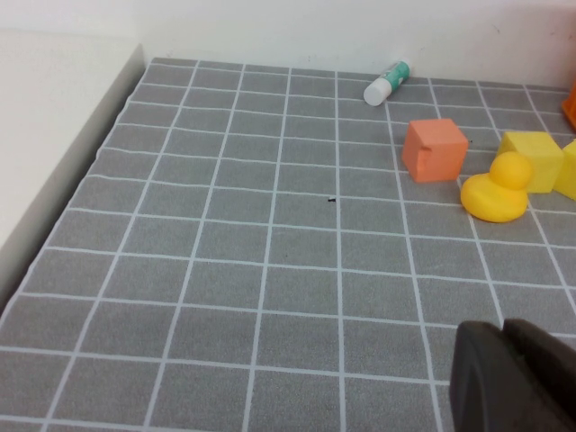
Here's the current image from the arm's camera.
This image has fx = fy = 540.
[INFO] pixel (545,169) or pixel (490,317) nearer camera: Pixel (490,317).
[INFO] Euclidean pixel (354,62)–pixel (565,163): 9.9 in.
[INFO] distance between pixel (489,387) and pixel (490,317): 10.8 in.
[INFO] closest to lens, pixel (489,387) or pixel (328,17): Pixel (489,387).
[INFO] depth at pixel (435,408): 11.5 in.
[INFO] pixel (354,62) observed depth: 23.1 in.
